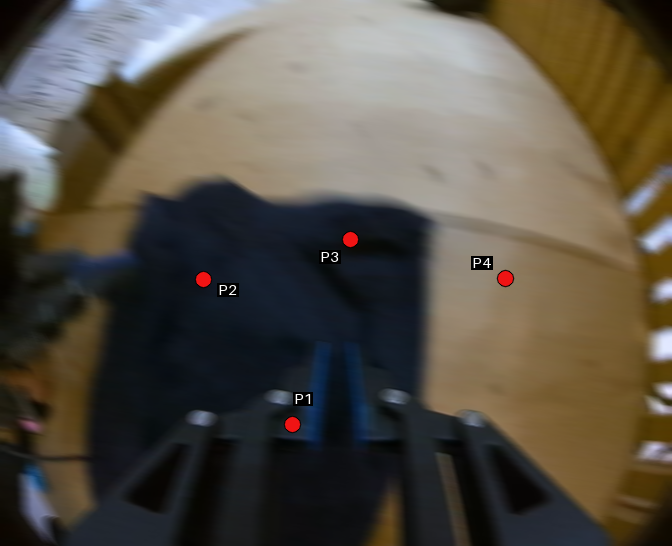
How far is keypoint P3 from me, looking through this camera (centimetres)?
17.9 centimetres
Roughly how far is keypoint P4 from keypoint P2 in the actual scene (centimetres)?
24.1 centimetres
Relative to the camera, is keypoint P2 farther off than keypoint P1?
Yes
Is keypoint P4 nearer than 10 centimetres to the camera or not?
No
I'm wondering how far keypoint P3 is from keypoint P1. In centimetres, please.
13.3 centimetres
